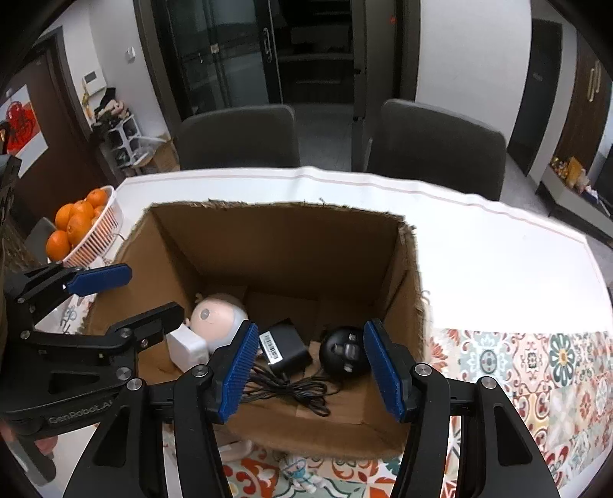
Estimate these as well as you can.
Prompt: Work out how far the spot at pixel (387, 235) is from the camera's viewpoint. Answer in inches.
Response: 6.6 in

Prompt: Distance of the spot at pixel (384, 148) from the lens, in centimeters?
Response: 53.8 cm

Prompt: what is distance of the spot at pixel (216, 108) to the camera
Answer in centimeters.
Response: 121.9 cm

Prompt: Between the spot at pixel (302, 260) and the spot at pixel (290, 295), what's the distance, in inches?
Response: 3.1 in

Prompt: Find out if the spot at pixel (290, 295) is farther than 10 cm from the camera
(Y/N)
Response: Y

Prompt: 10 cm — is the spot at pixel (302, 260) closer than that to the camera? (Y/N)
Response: N

